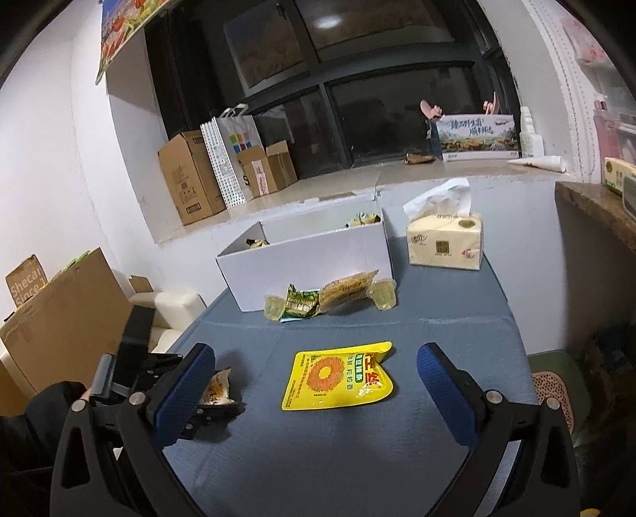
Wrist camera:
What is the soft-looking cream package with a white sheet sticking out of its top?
A pack of tissues

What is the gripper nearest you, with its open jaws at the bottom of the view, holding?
It isn't holding anything; there is nothing between its jaws.

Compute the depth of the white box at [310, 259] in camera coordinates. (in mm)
371

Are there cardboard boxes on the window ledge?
Yes, on the left side

